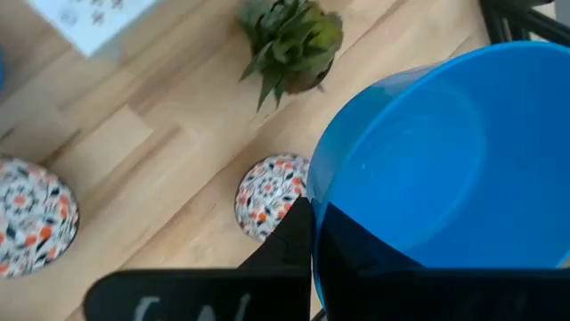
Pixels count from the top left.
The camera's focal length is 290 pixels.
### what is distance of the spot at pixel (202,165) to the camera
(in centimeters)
37.8

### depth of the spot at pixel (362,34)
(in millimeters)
425

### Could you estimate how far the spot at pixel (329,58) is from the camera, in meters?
0.334

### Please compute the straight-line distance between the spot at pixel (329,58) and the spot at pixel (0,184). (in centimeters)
36.9

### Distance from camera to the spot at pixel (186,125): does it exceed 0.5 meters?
No

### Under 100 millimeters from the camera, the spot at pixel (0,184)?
No

